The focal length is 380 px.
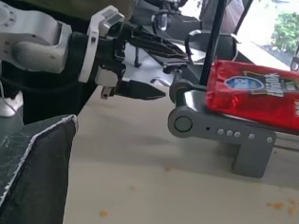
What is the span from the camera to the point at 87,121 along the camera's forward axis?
518mm

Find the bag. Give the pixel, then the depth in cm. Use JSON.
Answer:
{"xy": [275, 96], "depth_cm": 47.1}

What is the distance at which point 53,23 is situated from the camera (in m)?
0.44

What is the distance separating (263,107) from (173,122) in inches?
4.66

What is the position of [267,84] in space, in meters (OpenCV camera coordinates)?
(0.159, -0.037, 0.496)

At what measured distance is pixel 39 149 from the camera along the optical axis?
79mm

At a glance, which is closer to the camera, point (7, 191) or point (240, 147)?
point (7, 191)

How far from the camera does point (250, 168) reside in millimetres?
484

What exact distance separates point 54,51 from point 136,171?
6.56 inches

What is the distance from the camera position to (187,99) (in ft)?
1.63

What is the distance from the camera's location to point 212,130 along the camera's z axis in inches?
18.06

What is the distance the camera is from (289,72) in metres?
0.56

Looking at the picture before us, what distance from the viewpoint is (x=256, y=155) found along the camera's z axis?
477 millimetres

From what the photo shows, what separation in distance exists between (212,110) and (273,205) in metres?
0.13

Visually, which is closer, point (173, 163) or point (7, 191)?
point (7, 191)

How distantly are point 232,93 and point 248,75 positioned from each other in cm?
7.0

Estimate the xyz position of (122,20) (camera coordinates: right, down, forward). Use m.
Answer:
(-0.035, -0.117, 0.475)
